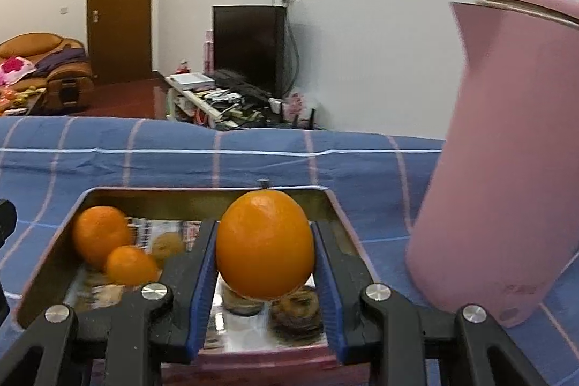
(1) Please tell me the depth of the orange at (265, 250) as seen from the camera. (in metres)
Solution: 0.098 m
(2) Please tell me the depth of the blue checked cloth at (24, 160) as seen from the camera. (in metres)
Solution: 0.301 m
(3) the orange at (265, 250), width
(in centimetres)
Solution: 3.2 cm
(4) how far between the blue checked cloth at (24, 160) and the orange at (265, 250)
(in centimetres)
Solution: 33.7 cm
